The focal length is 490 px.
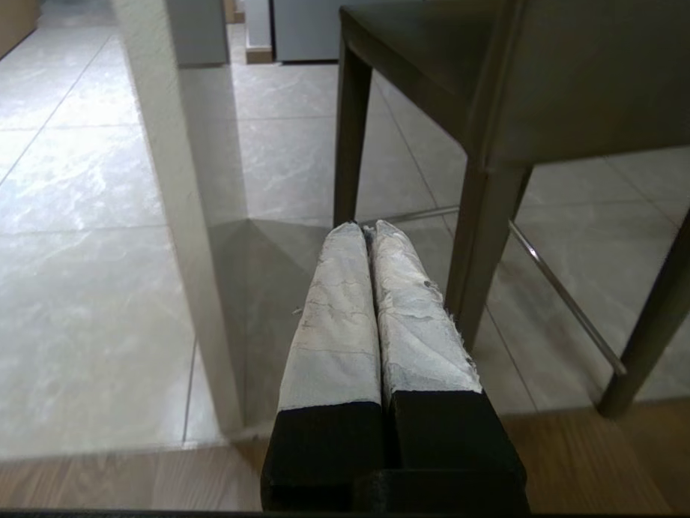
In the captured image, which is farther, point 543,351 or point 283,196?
point 283,196

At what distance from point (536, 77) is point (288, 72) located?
5.867ft

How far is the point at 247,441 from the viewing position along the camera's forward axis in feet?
2.545

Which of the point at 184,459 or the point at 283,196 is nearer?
the point at 184,459

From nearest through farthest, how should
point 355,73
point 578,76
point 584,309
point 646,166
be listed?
point 578,76, point 355,73, point 584,309, point 646,166

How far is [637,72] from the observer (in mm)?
397

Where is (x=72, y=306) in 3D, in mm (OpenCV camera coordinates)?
(-564, 99, 974)

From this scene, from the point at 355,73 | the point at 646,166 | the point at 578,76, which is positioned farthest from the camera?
the point at 646,166

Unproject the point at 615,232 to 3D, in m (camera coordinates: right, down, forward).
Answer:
(0.681, -0.068, 1.254)

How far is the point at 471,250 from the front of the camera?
0.486m

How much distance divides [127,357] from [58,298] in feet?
0.811

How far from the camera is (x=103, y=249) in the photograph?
1.116 meters

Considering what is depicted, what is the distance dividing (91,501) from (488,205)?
0.694 meters

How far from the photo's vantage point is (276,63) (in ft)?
6.790

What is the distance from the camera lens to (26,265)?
1.062m

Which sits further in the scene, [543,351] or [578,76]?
[543,351]

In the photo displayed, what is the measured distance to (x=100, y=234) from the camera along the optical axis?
3.802 feet

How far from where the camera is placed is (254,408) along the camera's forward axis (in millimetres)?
819

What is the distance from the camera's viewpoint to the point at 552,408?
85.5cm

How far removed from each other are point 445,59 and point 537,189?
0.977 m

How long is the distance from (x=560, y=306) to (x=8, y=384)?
3.541ft

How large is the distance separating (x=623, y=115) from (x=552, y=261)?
0.780m

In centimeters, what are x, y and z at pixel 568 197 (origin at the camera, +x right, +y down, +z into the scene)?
(61.4, -16.9, 136.7)
